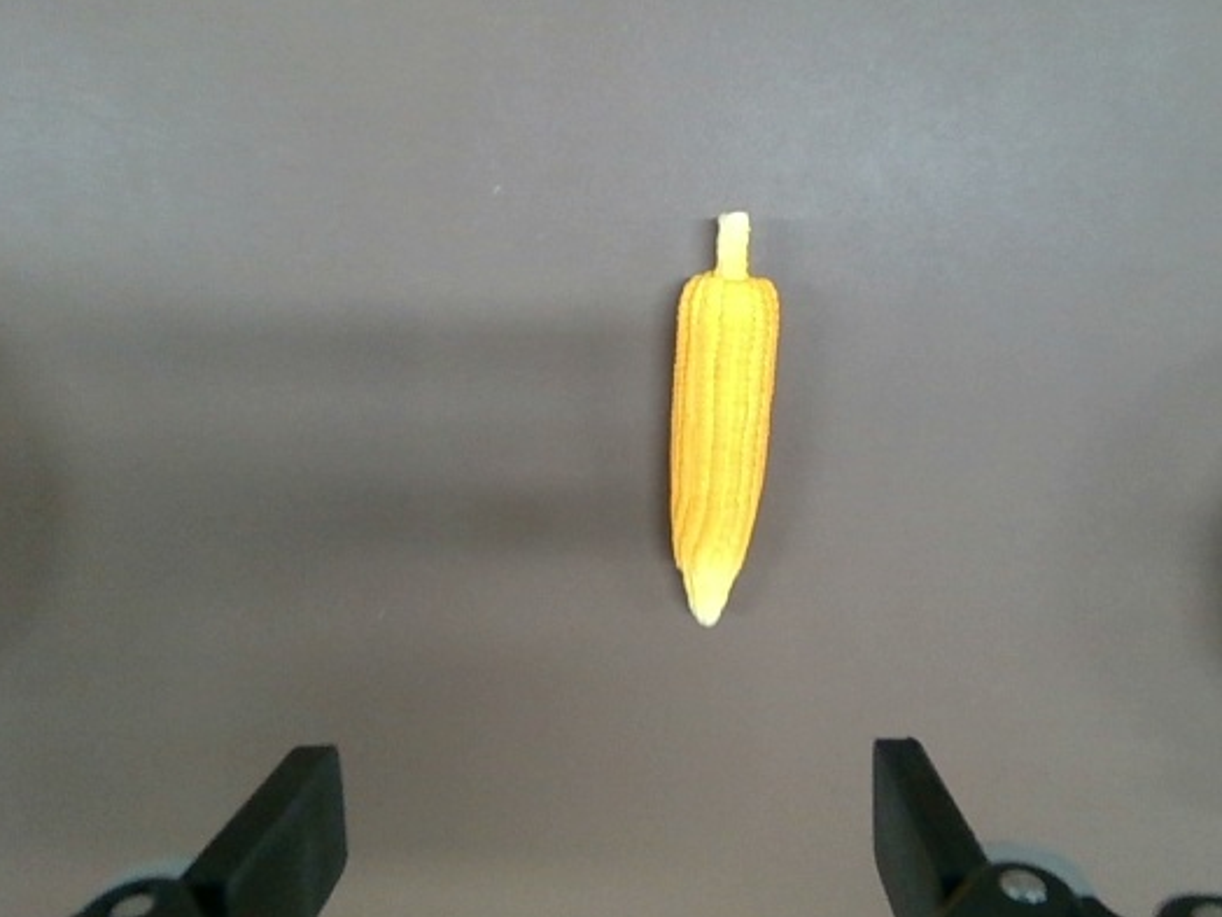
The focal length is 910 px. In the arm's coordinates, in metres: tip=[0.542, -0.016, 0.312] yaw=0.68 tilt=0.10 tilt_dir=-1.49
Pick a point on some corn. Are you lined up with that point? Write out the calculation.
Corn: at (724, 407)
Spot straight below the gripper: (673, 435)
Error right in the image ≈ 0.025 m
Error up in the image ≈ 0.016 m
Image right, in the arm's axes = (cos(yaw), sin(yaw)) = (cos(0.68), sin(0.68)) = (0.778, 0.629)
Image up, in the arm's axes = (-sin(yaw), cos(yaw)) = (-0.629, 0.778)
Move = error right × image right + error up × image up = 0.025 × (0.778, 0.629) + 0.016 × (-0.629, 0.778) = (0.009, 0.028) m
New position = tip + move = (0.542, -0.016) + (0.009, 0.028) = (0.551, 0.012) m
Distance to move = √(0.009² + 0.028²) = 0.029 m
Lined up (within 0.02 m)? 0.029 ≥ 0.02, so no
